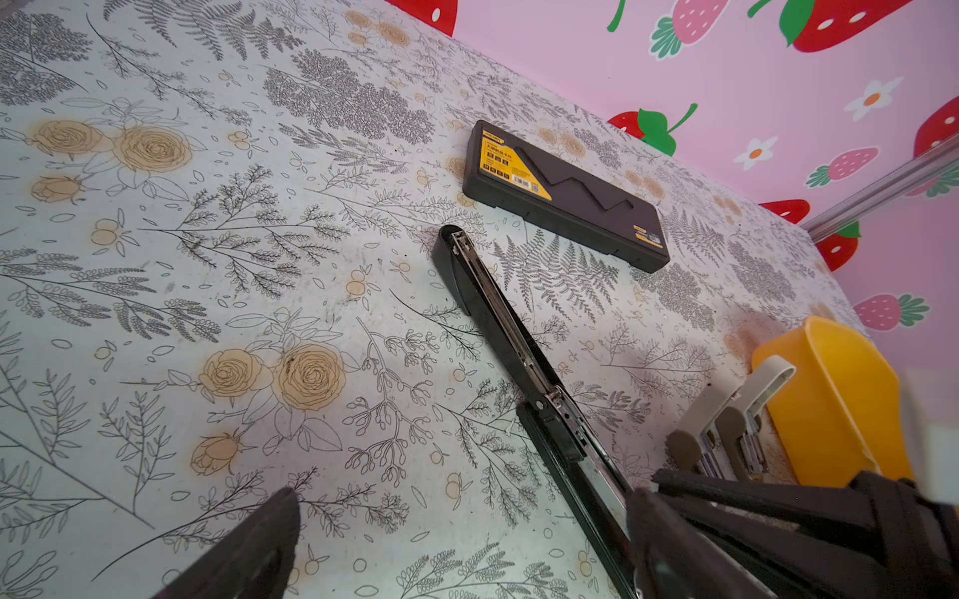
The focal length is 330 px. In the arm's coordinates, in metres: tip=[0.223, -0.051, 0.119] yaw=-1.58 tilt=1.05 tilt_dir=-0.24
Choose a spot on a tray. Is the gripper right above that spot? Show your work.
Tray: at (830, 395)
Going straight down, the gripper lands at: (384, 520)
Offset right in the image ≈ 0.389 m
Offset up in the image ≈ 0.092 m
Image right, in the arm's axes = (cos(yaw), sin(yaw)) = (cos(-1.58), sin(-1.58)) = (-0.009, -1.000)
Image up, in the arm's axes = (-sin(yaw), cos(yaw)) = (1.000, -0.009)
Move = offset right × image right + offset up × image up = 0.389 × (-0.009, -1.000) + 0.092 × (1.000, -0.009) = (0.088, -0.390) m
Target = tip + move = (0.223, -0.051) + (0.088, -0.390) = (0.311, -0.441) m
Distance to move = √(0.088² + (-0.390)²) = 0.400 m
Lined up (within 0.02 m)? 0.400 ≥ 0.02, so no
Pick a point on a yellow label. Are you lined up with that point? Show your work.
Yellow label: at (511, 167)
Going straight down, the gripper lands at: (384, 520)
Offset right in the image ≈ 0.086 m
Offset up in the image ≈ 0.284 m
Image right, in the arm's axes = (cos(yaw), sin(yaw)) = (cos(-1.58), sin(-1.58)) = (-0.009, -1.000)
Image up, in the arm's axes = (-sin(yaw), cos(yaw)) = (1.000, -0.009)
Move = offset right × image right + offset up × image up = 0.086 × (-0.009, -1.000) + 0.284 × (1.000, -0.009) = (0.283, -0.089) m
Target = tip + move = (0.223, -0.051) + (0.283, -0.089) = (0.506, -0.140) m
Distance to move = √(0.283² + (-0.089)²) = 0.297 m
Lined up (within 0.02 m)? 0.297 ≥ 0.02, so no
